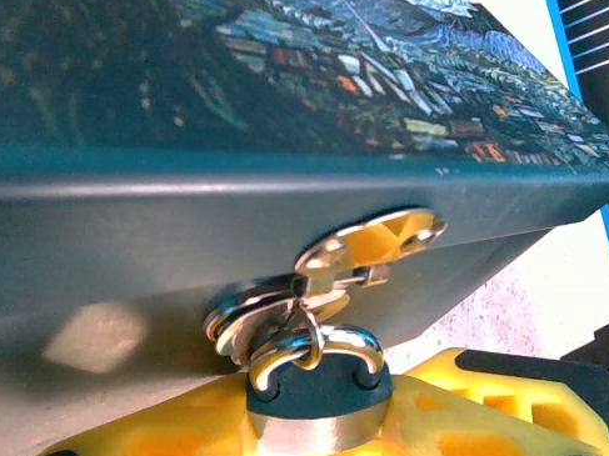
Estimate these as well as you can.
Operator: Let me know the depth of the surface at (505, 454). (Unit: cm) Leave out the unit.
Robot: 6.8
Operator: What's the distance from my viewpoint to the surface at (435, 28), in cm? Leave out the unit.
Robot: 8.9
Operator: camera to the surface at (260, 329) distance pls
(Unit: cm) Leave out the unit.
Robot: 7.3
